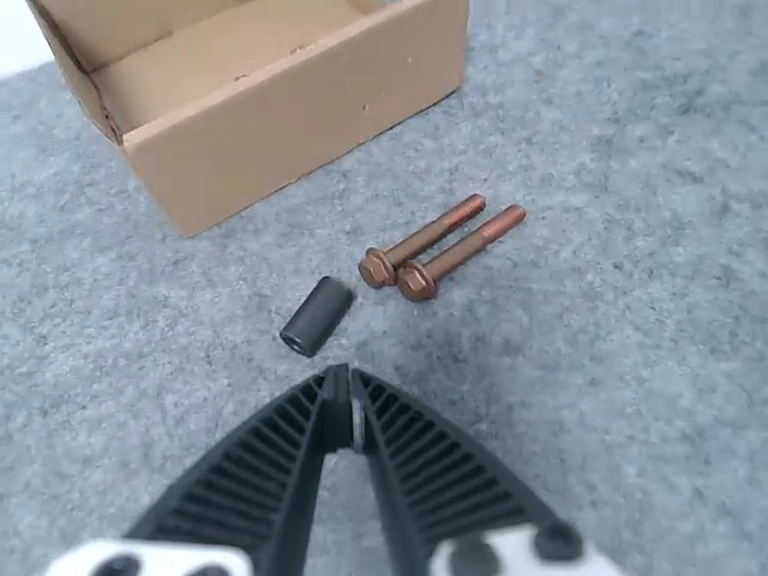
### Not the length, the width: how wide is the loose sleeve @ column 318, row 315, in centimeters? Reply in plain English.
Width-wise, the loose sleeve @ column 318, row 315 comes in at 2 centimeters.

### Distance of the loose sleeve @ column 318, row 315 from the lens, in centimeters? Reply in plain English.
The z-distance from the camera to the loose sleeve @ column 318, row 315 is 24 centimeters.

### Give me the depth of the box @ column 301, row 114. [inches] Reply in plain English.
The estimated depth of the box @ column 301, row 114 from the camera is 11 inches.

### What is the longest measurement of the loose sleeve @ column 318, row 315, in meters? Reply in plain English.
In real life, the loose sleeve @ column 318, row 315 is about 0.04 meters long.

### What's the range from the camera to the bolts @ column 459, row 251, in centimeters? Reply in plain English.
From where the picture was taken, the bolts @ column 459, row 251 is about 25 centimeters away.

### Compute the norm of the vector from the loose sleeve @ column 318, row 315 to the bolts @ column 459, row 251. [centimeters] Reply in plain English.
Measured point to point, the loose sleeve @ column 318, row 315 and the bolts @ column 459, row 251 are 7 centimeters apart.

